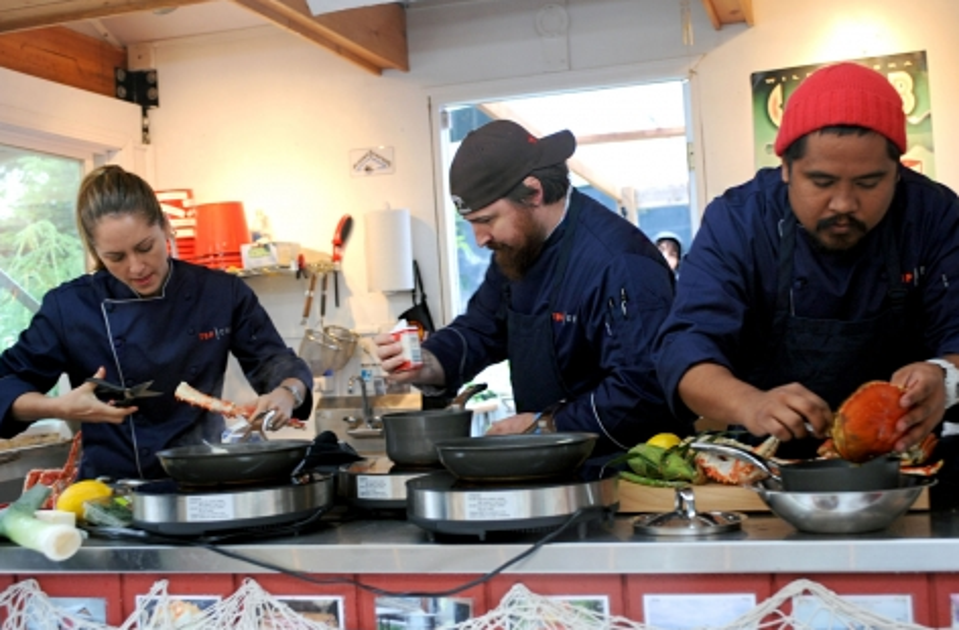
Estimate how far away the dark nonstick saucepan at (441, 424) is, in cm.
210.4
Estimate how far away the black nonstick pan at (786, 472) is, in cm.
172.0
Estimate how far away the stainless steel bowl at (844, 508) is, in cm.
167.4
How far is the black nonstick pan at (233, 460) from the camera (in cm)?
194.4
